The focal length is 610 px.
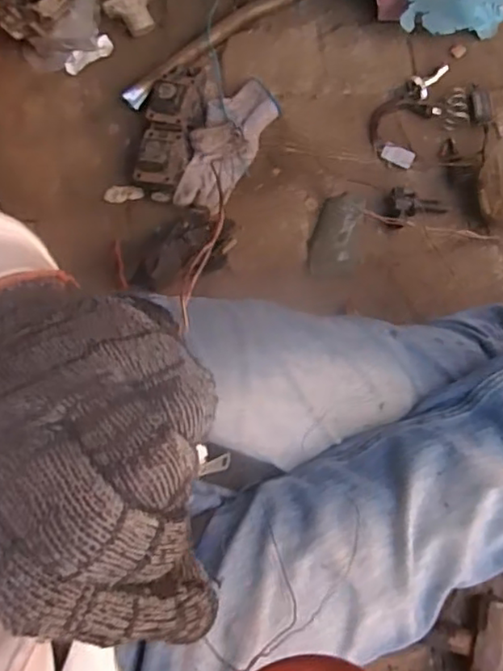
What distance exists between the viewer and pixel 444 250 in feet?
2.616

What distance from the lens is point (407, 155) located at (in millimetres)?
807

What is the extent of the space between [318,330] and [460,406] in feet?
0.469

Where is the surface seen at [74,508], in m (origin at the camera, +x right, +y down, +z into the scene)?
(-0.040, 0.039, 0.164)

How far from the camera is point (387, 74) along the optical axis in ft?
2.716

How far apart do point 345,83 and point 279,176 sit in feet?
0.555

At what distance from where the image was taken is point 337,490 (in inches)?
20.12

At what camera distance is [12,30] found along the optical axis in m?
0.859

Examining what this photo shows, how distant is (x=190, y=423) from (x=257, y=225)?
0.672 meters

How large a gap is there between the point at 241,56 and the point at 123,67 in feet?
0.566

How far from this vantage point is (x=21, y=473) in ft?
0.554

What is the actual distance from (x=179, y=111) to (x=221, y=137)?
0.065 metres

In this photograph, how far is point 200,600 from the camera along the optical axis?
7.56 inches

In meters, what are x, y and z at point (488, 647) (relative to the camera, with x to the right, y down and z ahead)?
(0.265, 0.336, 0.692)

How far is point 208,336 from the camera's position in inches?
20.42

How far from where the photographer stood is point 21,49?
92.5cm

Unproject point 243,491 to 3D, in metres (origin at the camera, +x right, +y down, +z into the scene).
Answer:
(0.000, 0.121, 0.531)

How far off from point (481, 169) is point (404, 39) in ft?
0.817
